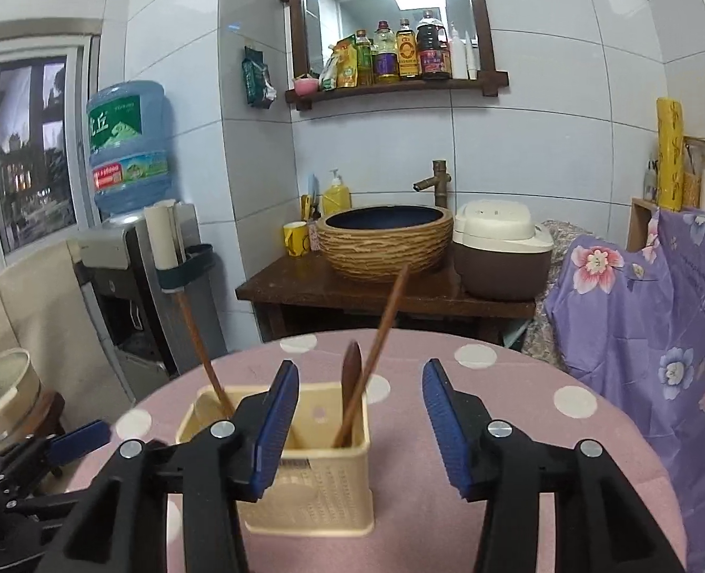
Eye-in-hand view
I need the actual distance from the point at [310, 288] to the point at [114, 382], not the on-screen one. Report lengths in centimetres. Roughly is fine. Answer in JSON.

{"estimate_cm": 84}

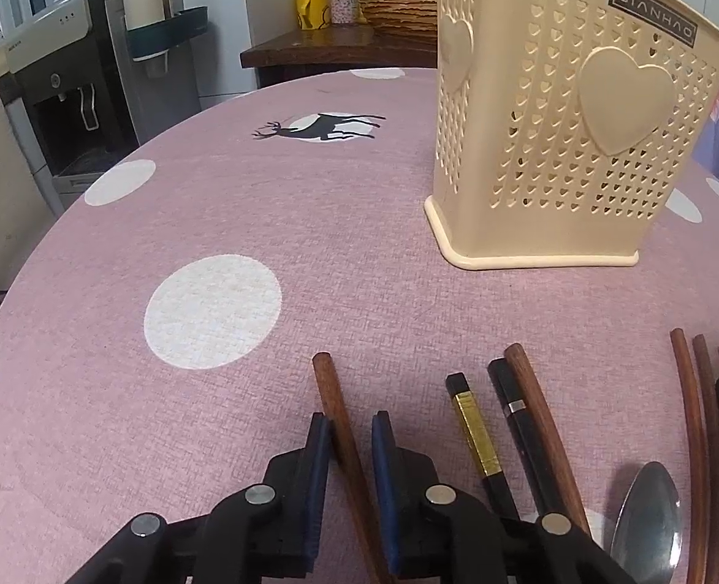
I need the actual distance from the point at [347, 178] to the point at [206, 398], not the on-screen one. Report lengths in centimetres. Roughly is fine. Answer in JSON.

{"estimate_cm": 16}

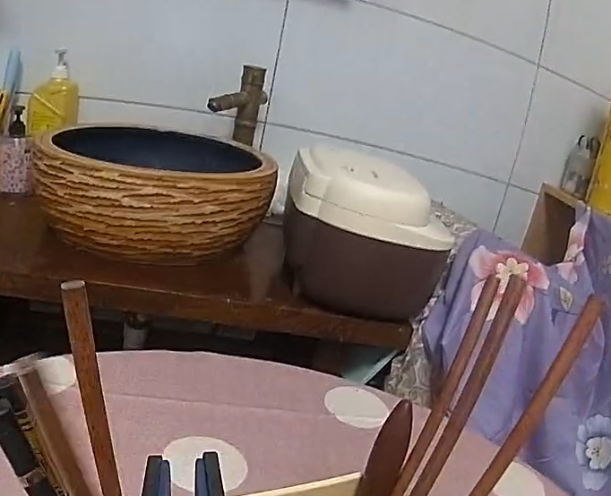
I need the actual distance from the point at [483, 396] to the point at [379, 181], not the on-screen one. Report lengths in centimetres. Roughly is fine. Answer in JSON.

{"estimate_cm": 34}

